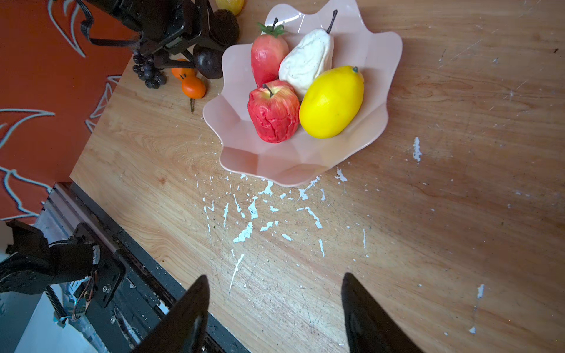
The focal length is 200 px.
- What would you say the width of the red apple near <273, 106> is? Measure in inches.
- 2.5 in
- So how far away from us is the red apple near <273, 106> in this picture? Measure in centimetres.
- 24.1 cm
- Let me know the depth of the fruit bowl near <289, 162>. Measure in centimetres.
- 26.5 cm
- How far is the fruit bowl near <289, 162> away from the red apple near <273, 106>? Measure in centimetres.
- 7.1 cm
